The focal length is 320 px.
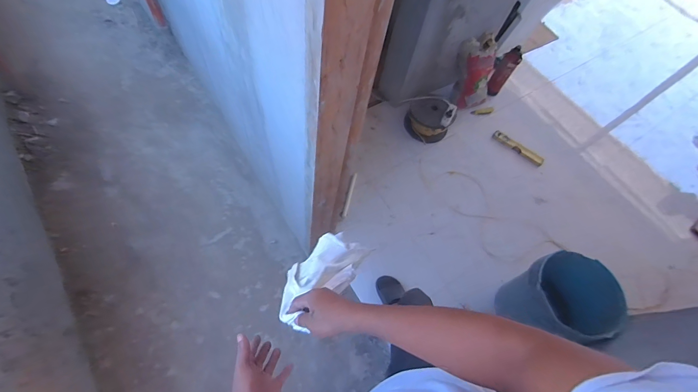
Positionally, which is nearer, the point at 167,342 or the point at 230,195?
the point at 167,342

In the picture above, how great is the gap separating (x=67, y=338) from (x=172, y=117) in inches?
47.68

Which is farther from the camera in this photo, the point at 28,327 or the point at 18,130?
the point at 18,130

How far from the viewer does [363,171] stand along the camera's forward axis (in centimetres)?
166.2

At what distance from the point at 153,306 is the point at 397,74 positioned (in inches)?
67.91

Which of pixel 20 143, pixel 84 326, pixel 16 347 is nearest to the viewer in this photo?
pixel 16 347

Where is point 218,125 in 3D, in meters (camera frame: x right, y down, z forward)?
(-0.748, -0.404, 1.856)

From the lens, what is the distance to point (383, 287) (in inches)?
56.56

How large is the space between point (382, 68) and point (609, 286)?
152.6 centimetres

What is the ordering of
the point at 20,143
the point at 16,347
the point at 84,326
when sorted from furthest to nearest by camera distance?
the point at 20,143
the point at 84,326
the point at 16,347

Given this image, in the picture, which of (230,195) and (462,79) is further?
(462,79)

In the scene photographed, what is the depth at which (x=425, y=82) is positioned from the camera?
189.7cm

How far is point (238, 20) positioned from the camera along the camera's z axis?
0.77 meters

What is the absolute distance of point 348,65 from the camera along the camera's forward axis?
0.51 m

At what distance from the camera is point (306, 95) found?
588mm

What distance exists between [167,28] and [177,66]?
353mm

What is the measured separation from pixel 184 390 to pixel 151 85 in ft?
5.76

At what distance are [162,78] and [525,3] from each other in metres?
2.36

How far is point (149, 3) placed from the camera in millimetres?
2010

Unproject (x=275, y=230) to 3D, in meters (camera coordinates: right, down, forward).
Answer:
(-0.365, 0.171, 1.600)

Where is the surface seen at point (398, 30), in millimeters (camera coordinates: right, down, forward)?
(260, -873, 1705)

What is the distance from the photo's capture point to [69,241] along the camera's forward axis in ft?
5.00

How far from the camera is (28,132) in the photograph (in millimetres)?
1722
